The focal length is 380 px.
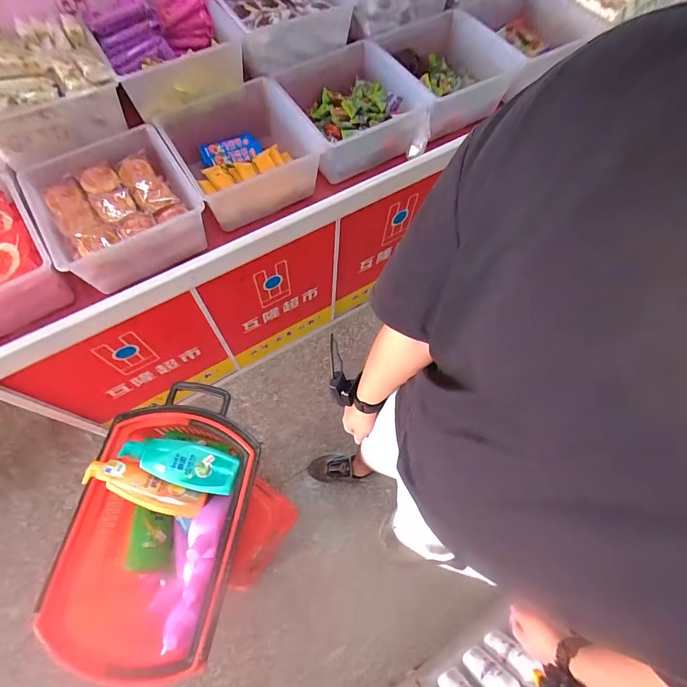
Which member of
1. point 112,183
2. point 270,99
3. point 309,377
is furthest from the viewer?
point 309,377

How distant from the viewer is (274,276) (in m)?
1.113

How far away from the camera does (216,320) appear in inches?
44.57

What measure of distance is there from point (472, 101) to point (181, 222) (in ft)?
2.836

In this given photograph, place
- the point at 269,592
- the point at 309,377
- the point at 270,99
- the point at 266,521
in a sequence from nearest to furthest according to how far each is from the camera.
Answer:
1. the point at 270,99
2. the point at 266,521
3. the point at 269,592
4. the point at 309,377

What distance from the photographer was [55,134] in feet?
2.561

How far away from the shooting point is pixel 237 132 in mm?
1029

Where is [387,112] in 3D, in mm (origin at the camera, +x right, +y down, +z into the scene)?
(115, -622, 1053)

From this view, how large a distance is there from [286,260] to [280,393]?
622mm

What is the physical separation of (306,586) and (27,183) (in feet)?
4.507

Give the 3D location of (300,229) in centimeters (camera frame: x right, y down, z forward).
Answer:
(-11.6, -30.0, 100.9)

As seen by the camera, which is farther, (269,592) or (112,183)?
(269,592)

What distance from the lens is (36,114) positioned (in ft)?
2.303

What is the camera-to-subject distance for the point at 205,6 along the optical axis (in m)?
0.876

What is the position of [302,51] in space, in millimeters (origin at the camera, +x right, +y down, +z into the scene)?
(-107, -744, 995)

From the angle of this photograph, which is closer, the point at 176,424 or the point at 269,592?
the point at 176,424

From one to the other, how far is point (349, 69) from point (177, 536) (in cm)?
133.4

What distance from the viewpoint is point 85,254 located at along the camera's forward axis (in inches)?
29.12

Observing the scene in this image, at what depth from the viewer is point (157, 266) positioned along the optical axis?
86.6 centimetres

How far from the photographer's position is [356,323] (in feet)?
5.490

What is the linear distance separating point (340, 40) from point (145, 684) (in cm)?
155.2

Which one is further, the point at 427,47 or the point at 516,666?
the point at 427,47

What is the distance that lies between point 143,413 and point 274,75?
0.940 metres
